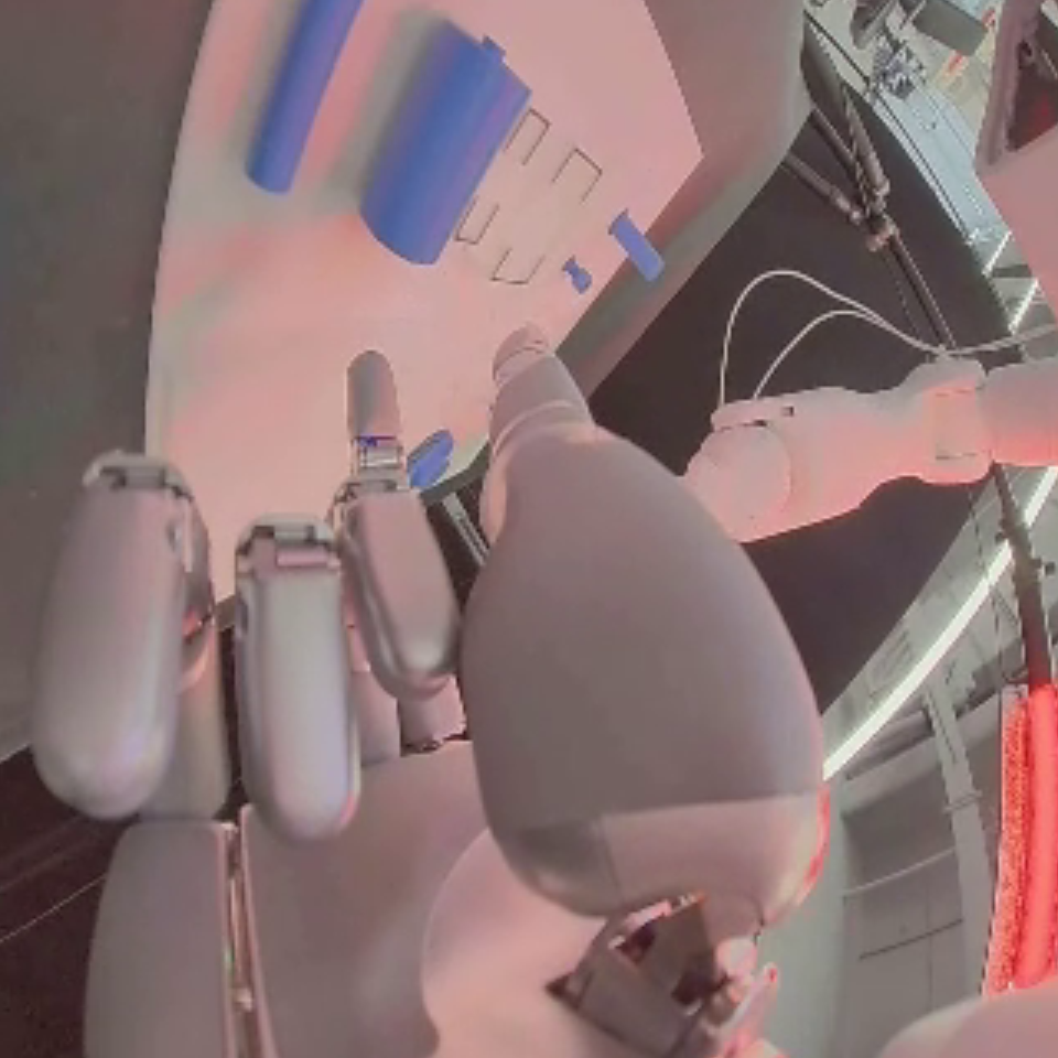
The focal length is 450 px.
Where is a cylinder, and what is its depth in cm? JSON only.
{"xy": [434, 143], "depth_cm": 12.2}
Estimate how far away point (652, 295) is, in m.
0.59
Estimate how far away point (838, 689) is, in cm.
90.5
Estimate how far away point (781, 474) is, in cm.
36.0
